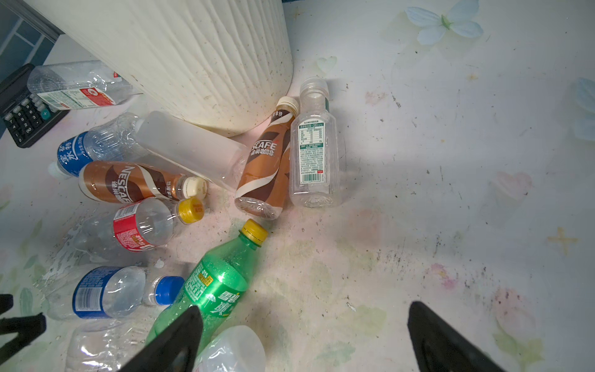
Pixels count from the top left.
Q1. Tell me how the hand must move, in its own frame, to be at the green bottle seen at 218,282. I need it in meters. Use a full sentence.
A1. The gripper should go 0.085 m to the left, 0.084 m down and 0.093 m forward.

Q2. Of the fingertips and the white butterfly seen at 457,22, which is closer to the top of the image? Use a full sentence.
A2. The white butterfly seen at 457,22 is closer to the top edge than the fingertips.

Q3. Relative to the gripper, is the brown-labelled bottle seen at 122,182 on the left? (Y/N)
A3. Y.

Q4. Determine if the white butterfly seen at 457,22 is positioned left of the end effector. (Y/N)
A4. N.

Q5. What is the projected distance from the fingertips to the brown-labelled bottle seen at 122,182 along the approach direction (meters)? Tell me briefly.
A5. I'd say 0.199 m.

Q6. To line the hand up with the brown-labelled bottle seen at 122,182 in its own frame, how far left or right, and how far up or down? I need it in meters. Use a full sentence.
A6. The gripper should go 0.239 m to the left and 0.025 m down.

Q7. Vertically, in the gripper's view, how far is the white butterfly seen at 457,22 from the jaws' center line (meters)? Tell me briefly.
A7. That's 0.165 m up, gripper frame.

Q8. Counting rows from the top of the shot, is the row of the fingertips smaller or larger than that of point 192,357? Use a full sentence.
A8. The row number is smaller for the fingertips.

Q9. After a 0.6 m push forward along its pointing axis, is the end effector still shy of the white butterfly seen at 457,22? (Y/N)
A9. N.

